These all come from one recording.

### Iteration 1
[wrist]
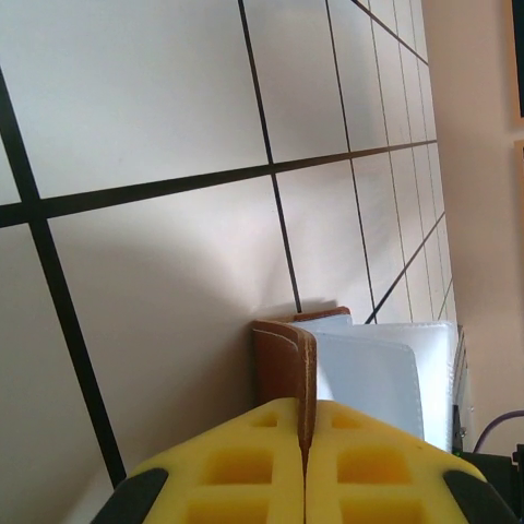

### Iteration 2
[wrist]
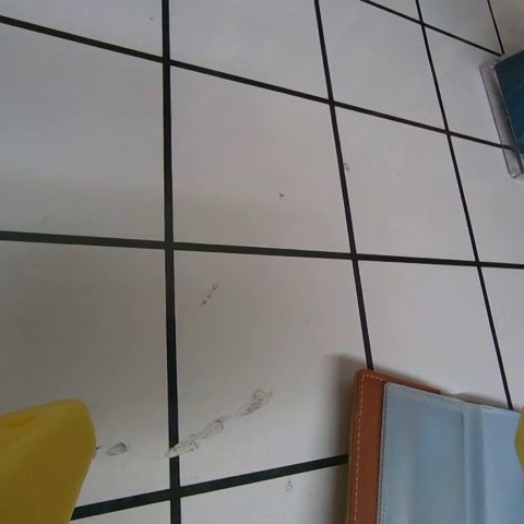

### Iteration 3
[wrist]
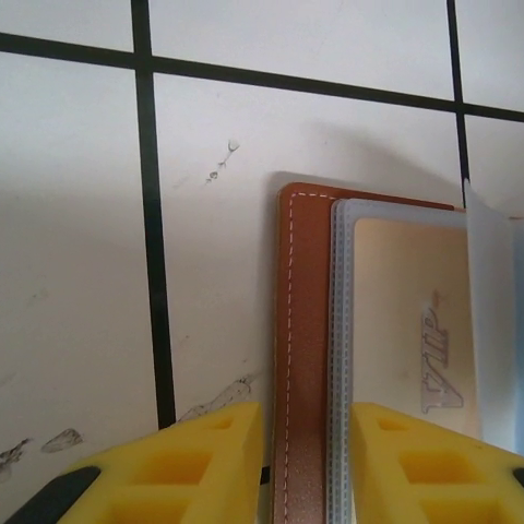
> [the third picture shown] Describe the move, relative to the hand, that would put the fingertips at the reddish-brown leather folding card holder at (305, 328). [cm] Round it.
left 0cm, up 1cm and forward 2cm
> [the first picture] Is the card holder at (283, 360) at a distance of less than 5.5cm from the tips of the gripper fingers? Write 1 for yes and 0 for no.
1
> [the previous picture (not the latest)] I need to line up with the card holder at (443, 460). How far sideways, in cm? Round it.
right 7cm
